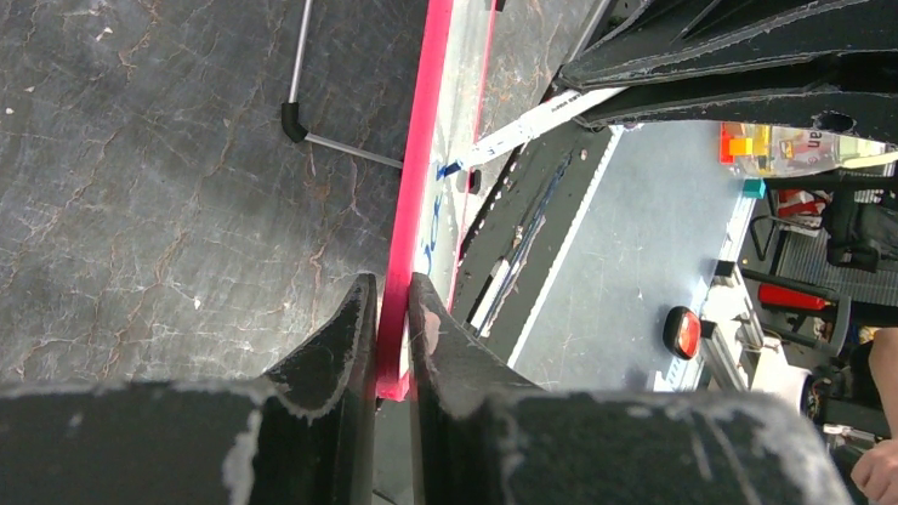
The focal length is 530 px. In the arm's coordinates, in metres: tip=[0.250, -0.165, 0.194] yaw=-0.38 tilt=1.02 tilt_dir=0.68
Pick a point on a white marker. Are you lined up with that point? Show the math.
White marker: at (574, 102)
Going straight down, the gripper lands at: (187, 242)
Offset right in the picture ≈ 0.070 m
Offset up in the picture ≈ 0.058 m
Picture right, in the arm's axes = (cos(yaw), sin(yaw)) = (cos(-0.38), sin(-0.38)) = (0.929, -0.371)
Picture up, in the arm's axes = (-sin(yaw), cos(yaw)) = (0.371, 0.929)
Move = offset right × picture right + offset up × picture up = 0.070 × (0.929, -0.371) + 0.058 × (0.371, 0.929) = (0.087, 0.028) m
Target = tip + move = (0.250, -0.165) + (0.087, 0.028) = (0.337, -0.137) m
Length of the move = √(0.087² + 0.028²) = 0.091 m
Lined up (within 0.02 m)? 0.091 ≥ 0.02, so no
